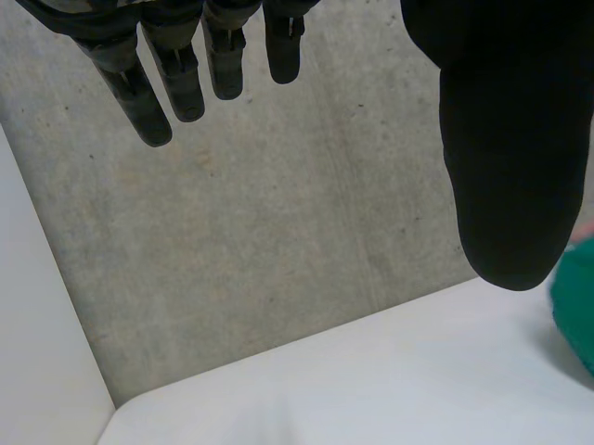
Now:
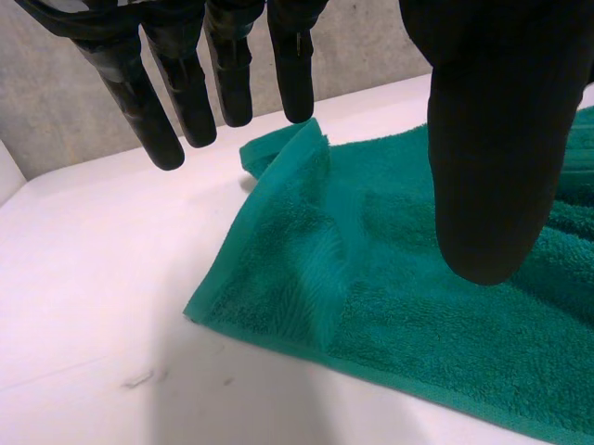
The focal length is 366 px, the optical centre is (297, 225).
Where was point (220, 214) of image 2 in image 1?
out of view
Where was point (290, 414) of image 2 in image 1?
out of view
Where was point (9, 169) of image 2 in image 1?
[103, 401]
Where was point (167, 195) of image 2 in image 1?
out of view
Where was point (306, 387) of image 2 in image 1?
out of view
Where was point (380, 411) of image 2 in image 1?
out of view
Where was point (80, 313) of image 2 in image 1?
out of view
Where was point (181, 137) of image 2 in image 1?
[253, 357]
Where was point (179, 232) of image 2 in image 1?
out of view
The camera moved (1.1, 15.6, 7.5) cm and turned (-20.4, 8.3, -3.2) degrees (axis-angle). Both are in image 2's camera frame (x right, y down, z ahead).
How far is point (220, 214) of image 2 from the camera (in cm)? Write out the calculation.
In image 1: out of view, so can't triangulate
Estimated depth ≈ 38.2 cm
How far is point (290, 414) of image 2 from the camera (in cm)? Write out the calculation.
In image 1: out of view, so can't triangulate
Estimated depth ≈ 17.2 cm
